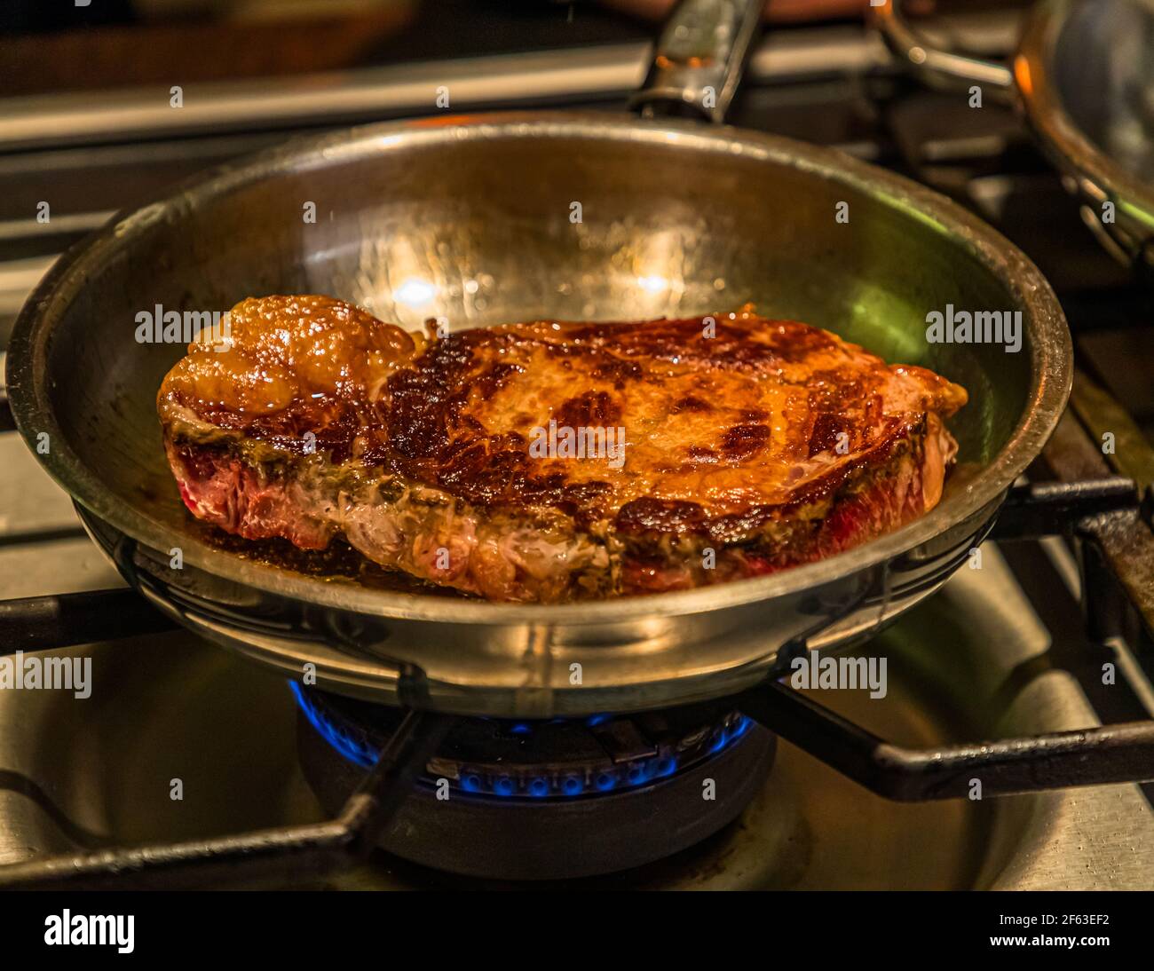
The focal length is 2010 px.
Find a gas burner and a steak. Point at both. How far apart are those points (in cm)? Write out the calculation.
Gas burner: pixel (546, 785), depth ≈ 49.5 cm
Steak: pixel (555, 446), depth ≈ 50.3 cm
Offset in the image plane ≈ 8.4 cm
Depth offset = 50.3 − 49.5 = 0.8 cm
Straight-line distance = √(offset in the image plane² + depth offset²) = √(8.4² + 0.8²) = 8.4 cm
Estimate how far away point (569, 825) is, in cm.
50.3
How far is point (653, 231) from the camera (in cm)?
61.9
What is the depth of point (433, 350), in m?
0.543
